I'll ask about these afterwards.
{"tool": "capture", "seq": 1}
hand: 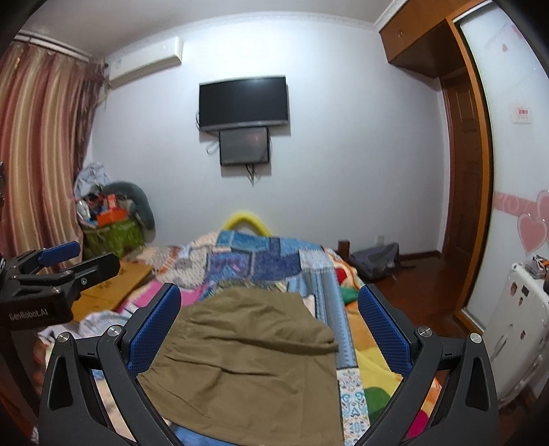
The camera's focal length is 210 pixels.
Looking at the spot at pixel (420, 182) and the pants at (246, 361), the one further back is the spot at pixel (420, 182).
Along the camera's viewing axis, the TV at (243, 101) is 4.8 ft out.
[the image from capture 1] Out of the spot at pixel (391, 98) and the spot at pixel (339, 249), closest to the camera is the spot at pixel (339, 249).
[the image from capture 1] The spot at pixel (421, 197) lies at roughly 5.6 ft from the camera.
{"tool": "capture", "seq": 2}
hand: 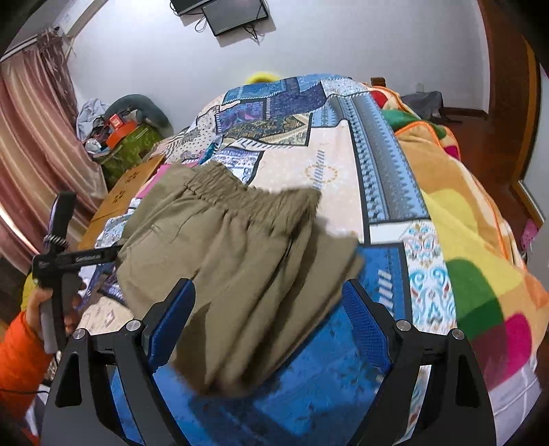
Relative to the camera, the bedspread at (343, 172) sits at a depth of 1.0 ft.
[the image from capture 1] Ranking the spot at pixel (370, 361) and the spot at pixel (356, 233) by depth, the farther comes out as the spot at pixel (356, 233).
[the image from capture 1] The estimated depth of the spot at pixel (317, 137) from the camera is 5.2 ft.
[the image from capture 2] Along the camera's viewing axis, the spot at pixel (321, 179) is 1.0 ft out.
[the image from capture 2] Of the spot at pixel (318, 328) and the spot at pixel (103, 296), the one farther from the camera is the spot at pixel (103, 296).
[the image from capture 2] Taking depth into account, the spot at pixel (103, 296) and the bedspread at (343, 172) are 1.3 ft apart.
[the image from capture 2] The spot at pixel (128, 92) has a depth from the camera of 4.1 ft.
